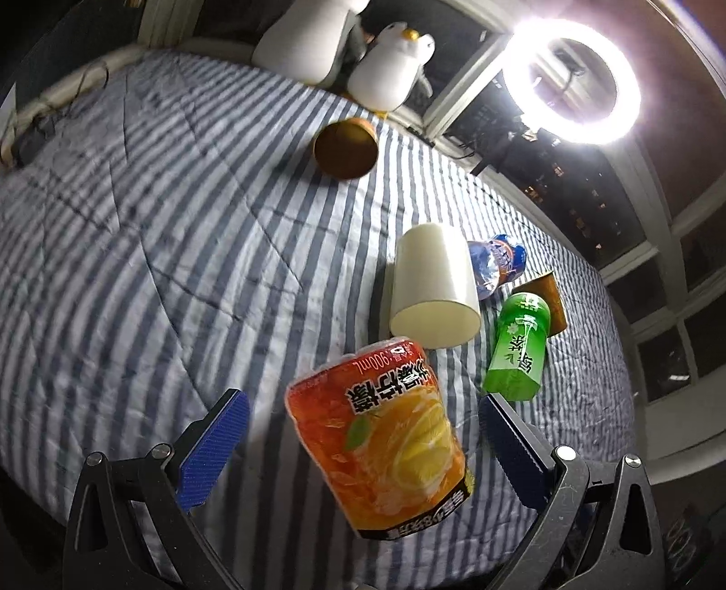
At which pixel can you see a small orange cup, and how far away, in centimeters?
column 347, row 148, 27.5 cm

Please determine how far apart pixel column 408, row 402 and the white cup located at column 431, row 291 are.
Approximately 10.0 cm.

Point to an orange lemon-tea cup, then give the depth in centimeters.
column 386, row 440, 11.4 cm

